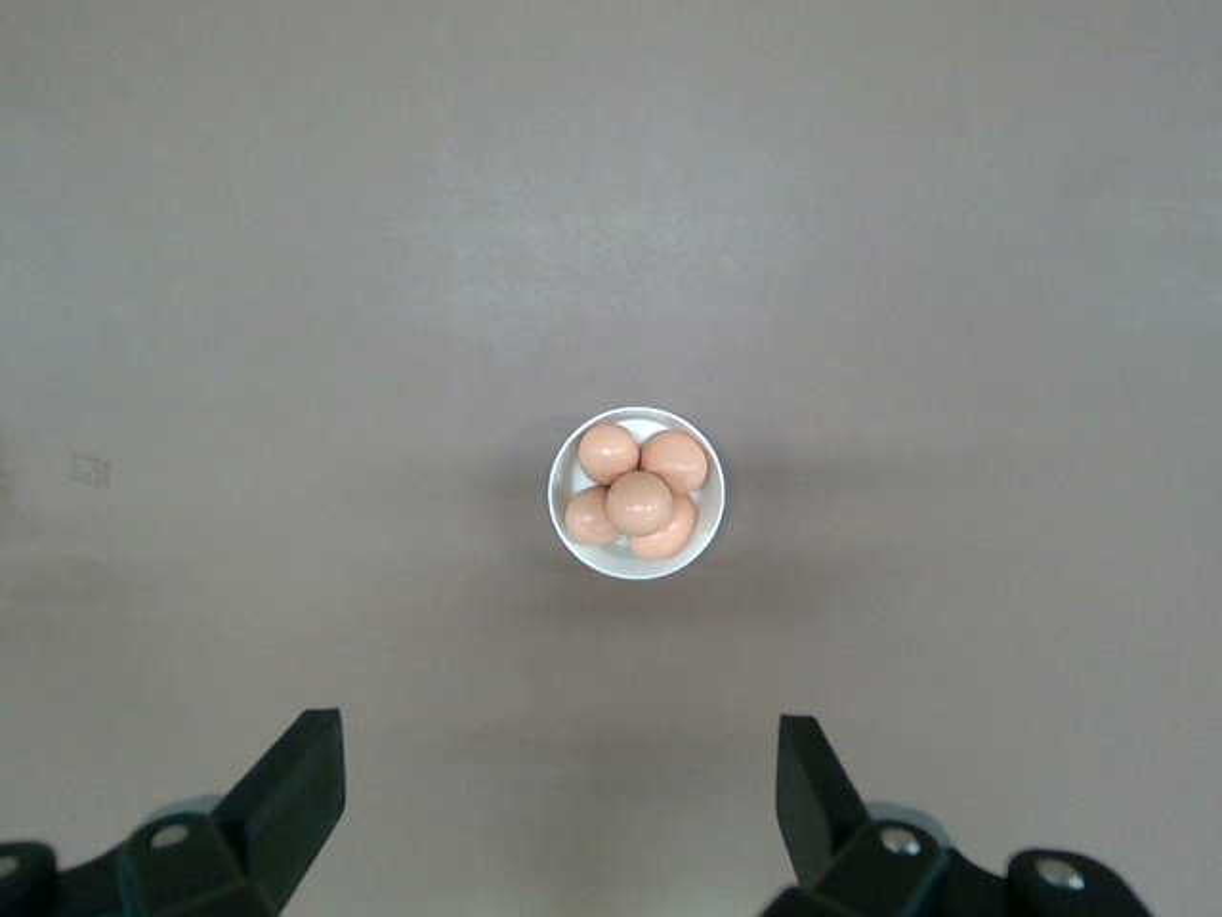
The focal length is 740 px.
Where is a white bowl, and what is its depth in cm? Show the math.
Position in the image: (613, 558)
Opposite edges: (548, 493), (724, 493)
Apparent span = 724 − 548 = 176 px
Physical span ≈ 12.0 cm
Distance = focal length × physical span ÷ apparent span = 740 × 12.0 ÷ 176 = 50.5 cm
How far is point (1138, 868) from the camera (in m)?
0.59
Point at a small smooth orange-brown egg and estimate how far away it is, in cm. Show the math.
Position in the image: (638, 497)
Opposite edges: (606, 504), (671, 504)
Apparent span = 671 − 606 = 65 px
Physical span ≈ 4.1 cm
Distance = focal length × physical span ÷ apparent span = 740 × 4.1 ÷ 65 = 46.7 cm
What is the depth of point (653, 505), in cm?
46.6
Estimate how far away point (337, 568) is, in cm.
56.2
